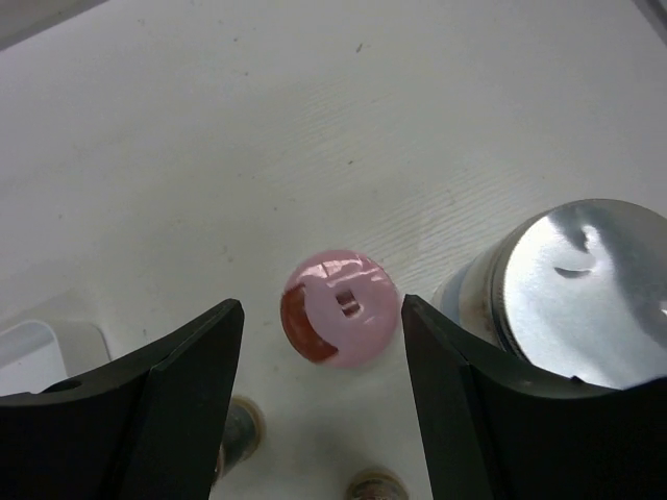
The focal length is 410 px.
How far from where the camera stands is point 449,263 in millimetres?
265

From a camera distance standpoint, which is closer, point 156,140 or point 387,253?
point 387,253

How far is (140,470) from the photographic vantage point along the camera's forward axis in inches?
2.87

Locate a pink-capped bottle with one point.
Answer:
[341, 307]

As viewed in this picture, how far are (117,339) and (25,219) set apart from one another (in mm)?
120

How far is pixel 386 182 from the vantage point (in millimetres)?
280

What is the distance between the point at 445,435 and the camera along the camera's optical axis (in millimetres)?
93

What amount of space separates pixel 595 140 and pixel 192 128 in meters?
0.283

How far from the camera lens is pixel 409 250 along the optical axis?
0.269 metres

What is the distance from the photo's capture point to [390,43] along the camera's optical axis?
0.301m

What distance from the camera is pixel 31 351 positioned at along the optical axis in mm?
278

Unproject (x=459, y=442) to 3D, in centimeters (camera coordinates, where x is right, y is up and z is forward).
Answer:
(2.5, -3.8, 8.3)

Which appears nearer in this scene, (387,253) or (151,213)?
(387,253)

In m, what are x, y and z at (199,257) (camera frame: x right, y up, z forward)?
(-0.094, -0.003, 0.282)

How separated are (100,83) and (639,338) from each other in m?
0.373

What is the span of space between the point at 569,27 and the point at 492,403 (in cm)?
32.5

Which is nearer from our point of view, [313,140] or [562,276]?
[562,276]

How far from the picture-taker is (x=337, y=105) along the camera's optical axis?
11.60 inches

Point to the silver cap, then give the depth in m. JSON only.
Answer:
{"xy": [589, 292], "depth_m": 0.112}
